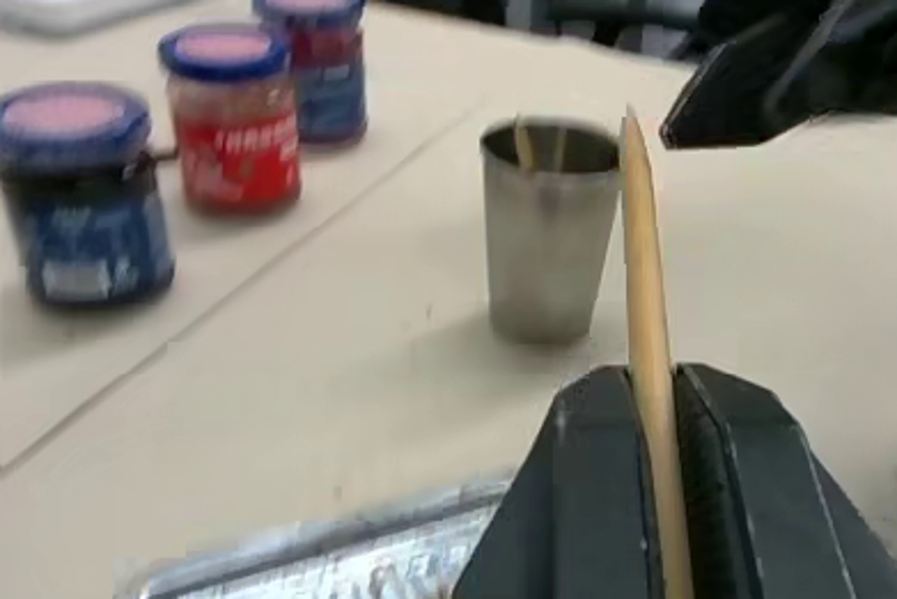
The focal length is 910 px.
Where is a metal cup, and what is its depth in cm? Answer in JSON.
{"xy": [551, 212], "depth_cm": 36.1}
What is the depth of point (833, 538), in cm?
6.7
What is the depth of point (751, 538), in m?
0.066
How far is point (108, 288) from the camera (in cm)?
37.4
